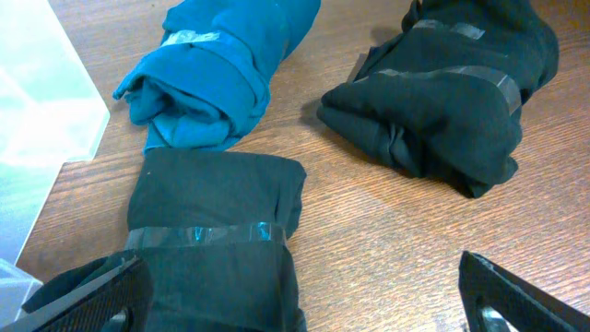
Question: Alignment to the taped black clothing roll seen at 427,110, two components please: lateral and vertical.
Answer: 0.094m to the right and 0.019m up, roughly.

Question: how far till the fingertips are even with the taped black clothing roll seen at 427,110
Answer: The taped black clothing roll seen at 427,110 is 0.135m ahead.

